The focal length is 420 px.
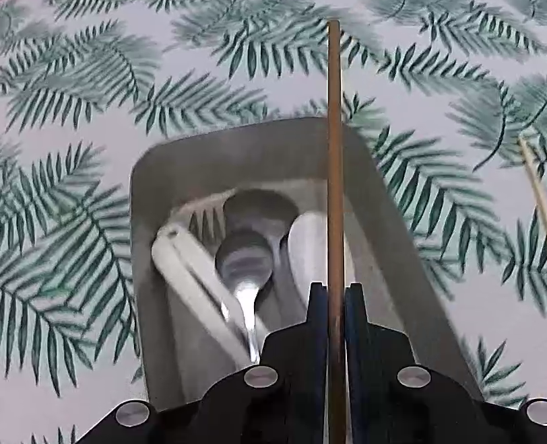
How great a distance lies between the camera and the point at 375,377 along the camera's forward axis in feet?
0.267

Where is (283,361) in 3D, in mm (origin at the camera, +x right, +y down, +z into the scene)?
(2, 32, 91)

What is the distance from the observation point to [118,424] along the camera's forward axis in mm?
70

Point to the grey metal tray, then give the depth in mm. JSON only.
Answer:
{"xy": [387, 208], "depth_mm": 194}

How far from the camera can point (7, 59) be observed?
0.378m

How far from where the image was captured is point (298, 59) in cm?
33.9

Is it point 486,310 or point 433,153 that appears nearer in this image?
point 486,310

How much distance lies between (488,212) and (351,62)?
0.180m

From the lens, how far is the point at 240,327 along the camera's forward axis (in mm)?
184

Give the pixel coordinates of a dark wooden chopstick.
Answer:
(333, 153)

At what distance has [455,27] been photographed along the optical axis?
37.7cm

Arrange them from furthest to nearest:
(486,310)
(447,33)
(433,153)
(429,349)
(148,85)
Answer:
(447,33), (148,85), (433,153), (486,310), (429,349)

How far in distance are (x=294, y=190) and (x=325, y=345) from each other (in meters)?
0.169

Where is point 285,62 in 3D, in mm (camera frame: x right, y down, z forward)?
(8, -136, 338)

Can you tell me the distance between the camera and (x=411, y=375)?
79mm

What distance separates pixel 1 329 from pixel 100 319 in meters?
0.073

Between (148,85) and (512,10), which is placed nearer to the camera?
(148,85)

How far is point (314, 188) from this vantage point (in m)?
0.255

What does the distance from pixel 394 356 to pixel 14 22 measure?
60.8cm
